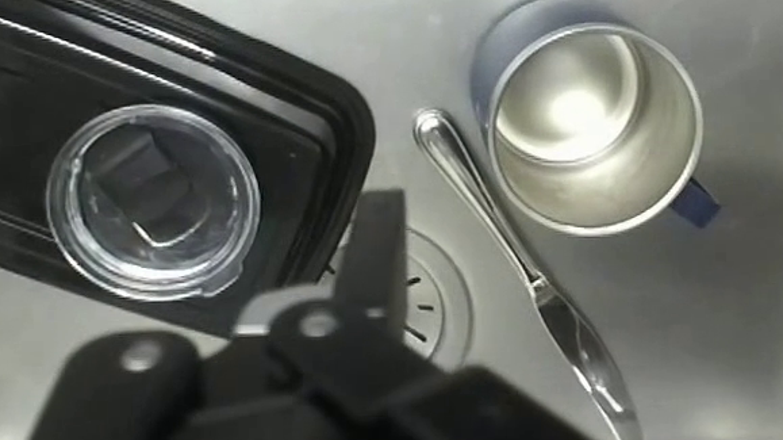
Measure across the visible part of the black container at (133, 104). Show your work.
Actual span: about 13.8 cm
Edge pixels: (66, 288), (171, 2)
Span in the image = sqrt((171 - 66)^2 + (288 - 2)^2) = 305 px
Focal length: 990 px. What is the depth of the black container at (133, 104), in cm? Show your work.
Depth = focal length * actual span / span in the image = 990 * 13.8 / 305 = 44.8 cm
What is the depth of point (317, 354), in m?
0.109
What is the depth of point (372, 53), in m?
0.485
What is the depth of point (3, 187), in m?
0.434
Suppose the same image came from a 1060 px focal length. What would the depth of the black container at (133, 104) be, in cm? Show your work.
Depth = focal length * actual span / span in the image = 1060 * 13.8 / 305 = 48.0 cm
